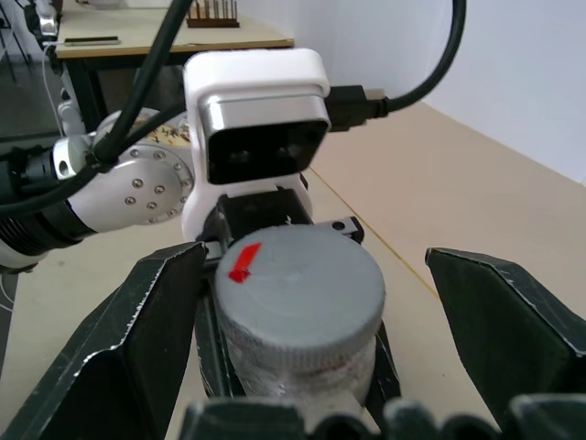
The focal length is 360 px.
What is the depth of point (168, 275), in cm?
7.4
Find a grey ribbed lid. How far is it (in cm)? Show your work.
Location: (306, 309)
Edge pixels: (216, 298), (384, 298)
Size in the image = 384 - 216 = 168 px
Real size ≈ 4.5 cm
Distance from the camera = focal length * real size / size in the image = 360 * 4.5 / 168 = 9.6 cm
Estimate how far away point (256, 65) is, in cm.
11.3
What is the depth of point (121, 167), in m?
0.205
